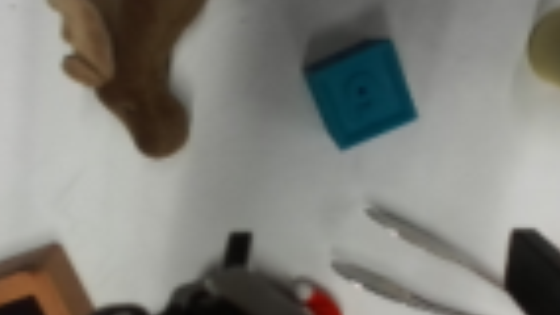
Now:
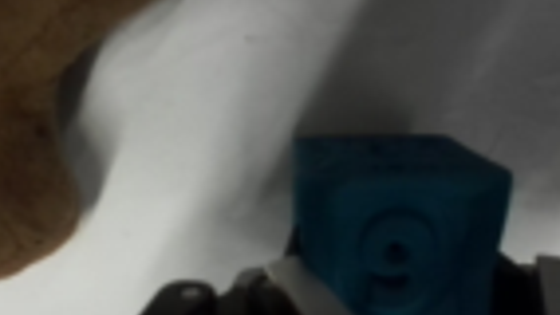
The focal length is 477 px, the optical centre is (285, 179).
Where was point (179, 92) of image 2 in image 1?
[216, 57]
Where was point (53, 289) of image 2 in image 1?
[181, 176]
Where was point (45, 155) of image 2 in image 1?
[172, 97]
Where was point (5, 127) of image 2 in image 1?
[155, 87]
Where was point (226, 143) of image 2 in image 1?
[246, 76]
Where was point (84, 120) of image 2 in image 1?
[175, 84]
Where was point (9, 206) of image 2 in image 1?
[167, 120]
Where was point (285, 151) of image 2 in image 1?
[276, 71]
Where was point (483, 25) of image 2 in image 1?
out of view
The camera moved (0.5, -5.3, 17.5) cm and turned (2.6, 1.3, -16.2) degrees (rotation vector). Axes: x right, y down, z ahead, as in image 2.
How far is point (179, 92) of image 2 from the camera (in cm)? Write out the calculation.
Same point in image 1: (216, 57)
Lens distortion: small
Without the rotation = (216, 57) rotated by (-2.6, -1.3, 16.2) degrees = (239, 64)
Disparity in x = 239 - 179 = 60 px
Pixels from centre = 239 - 285 = -46 px
Depth = (focal length · move right - pixels from centre · move ahead) / disparity = (477 · 0.5 - (-46) · 17.5) / 60 = (238.5 - (-805)) / 60 = 1043.5 / 60 = 17.4 cm
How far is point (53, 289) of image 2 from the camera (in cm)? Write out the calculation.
Same point in image 1: (181, 176)
Lens distortion: small
Without the rotation = (181, 176) rotated by (-2.6, -1.3, 16.2) degrees = (172, 167)
Disparity in y = 167 - 289 = -122 px
Pixels from centre = 167 - 179 = -12 px
Depth = (focal length · move down - pixels from centre · move ahead) / disparity = (477 · (-5.3) - (-12) · 17.5) / (-122) = (-2528.1 - (-210)) / (-122) = -2318.1 / (-122) = 19.0 cm
